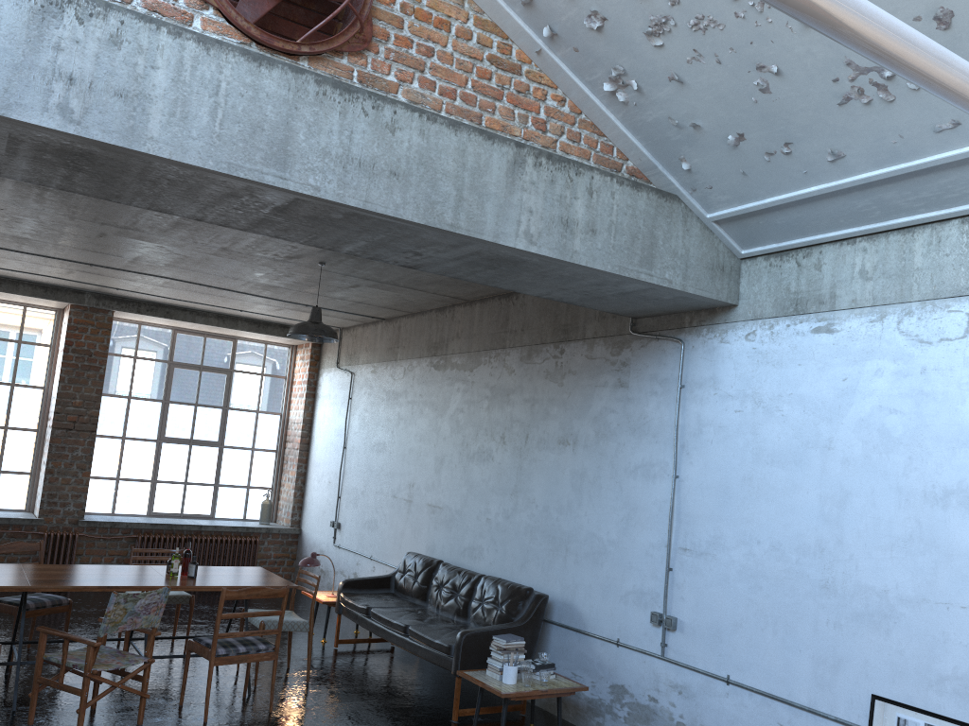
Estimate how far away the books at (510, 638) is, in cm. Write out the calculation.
Endpoints: (493, 639), (524, 638)
Physical size ≈ 24.3 cm
Size in pixels = √((524 − 493)² + (639 − 638)²) = 31 px
Focal length ≈ 840 px
Depth = focal length × physical size / size in pixels = 840 × 24.3 / 31 = 658.5 cm
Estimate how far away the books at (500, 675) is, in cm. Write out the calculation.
Endpoints: (485, 669), (516, 682)
Physical size ≈ 26.3 cm
Size in pixels = √((516 − 485)² + (682 − 669)²) = 34 px
Depth = focal length × physical size / size in pixels = 840 × 26.3 / 34 = 649.8 cm
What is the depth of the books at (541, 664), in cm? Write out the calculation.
Endpoints: (523, 665), (555, 666)
Physical size ≈ 25.7 cm
Size in pixels = √((555 − 523)² + (666 − 665)²) = 32 px
Depth = focal length × physical size / size in pixels = 840 × 25.7 / 32 = 674.6 cm
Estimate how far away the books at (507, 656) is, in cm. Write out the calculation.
Endpoints: (490, 655), (525, 655)
Physical size ≈ 27.4 cm
Size in pixels = 525 − 490 = 35 px
Depth = focal length × physical size / size in pixels = 840 × 27.4 / 35 = 657.6 cm
